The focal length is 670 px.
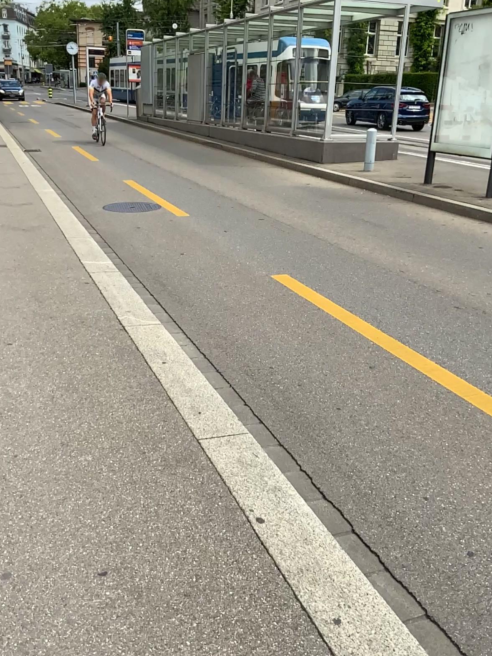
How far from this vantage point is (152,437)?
2.81m

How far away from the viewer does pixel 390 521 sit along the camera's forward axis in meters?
2.49

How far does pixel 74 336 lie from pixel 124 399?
89cm

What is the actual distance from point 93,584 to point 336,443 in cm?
141

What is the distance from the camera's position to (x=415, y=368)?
151 inches

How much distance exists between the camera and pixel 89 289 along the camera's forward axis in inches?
187

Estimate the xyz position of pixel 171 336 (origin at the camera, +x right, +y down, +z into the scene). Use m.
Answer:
(-0.46, 0.06, 4.10)

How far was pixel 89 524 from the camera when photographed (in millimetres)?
2200

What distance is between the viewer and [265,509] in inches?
93.4

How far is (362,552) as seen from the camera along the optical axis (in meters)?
2.32

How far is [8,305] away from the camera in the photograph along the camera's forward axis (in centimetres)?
429

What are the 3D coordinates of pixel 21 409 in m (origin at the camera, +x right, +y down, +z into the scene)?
(-1.01, 0.36, 2.95)

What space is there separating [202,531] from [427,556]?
788 mm

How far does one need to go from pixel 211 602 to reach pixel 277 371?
198cm

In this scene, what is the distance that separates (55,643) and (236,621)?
49cm

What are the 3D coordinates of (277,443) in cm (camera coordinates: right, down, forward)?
(14, 53, 303)

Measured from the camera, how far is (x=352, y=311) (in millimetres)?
4791
